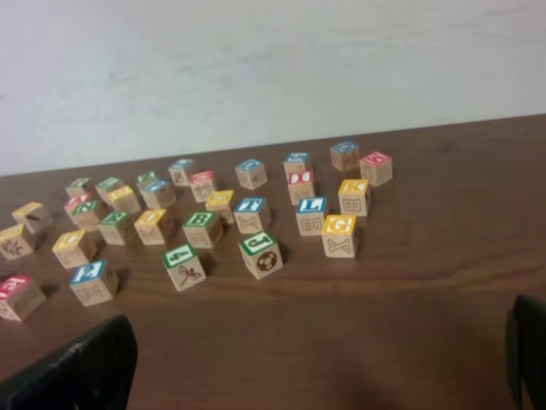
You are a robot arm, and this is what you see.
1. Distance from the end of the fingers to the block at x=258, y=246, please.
About 25.7 cm
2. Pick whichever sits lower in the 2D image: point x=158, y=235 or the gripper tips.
The gripper tips
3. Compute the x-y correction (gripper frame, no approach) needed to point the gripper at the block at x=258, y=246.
Left by 5.1 cm and down by 11.0 cm
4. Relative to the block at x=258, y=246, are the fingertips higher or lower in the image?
Lower
